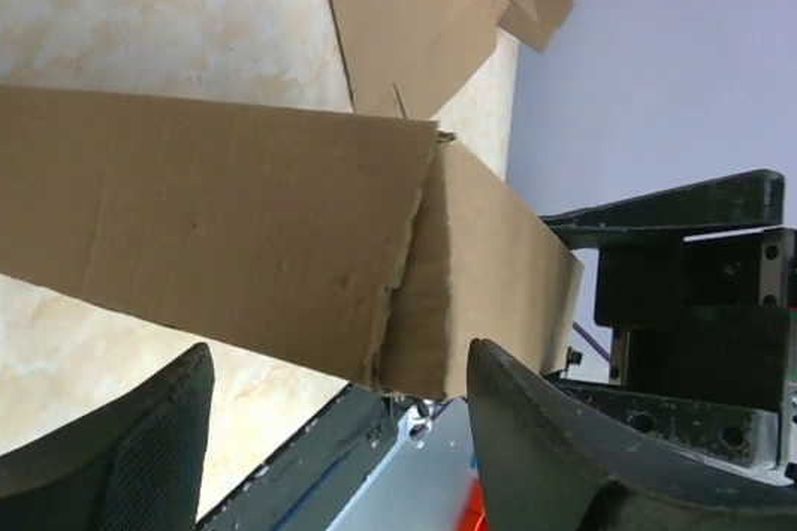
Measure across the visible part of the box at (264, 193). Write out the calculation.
Real span ~ 6.0 cm
Edges: (236, 345), (281, 107)
Span in the image = sqrt((281 - 236)**2 + (345 - 107)**2) = 242 px
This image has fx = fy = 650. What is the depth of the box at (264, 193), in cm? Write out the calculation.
Distance = focal length * real span / span in the image = 650 * 6.0 / 242 = 16.1 cm
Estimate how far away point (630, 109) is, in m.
0.808
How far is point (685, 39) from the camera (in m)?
0.754
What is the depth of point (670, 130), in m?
0.793
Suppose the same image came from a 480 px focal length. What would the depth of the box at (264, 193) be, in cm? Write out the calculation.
Distance = focal length * real span / span in the image = 480 * 6.0 / 242 = 11.9 cm
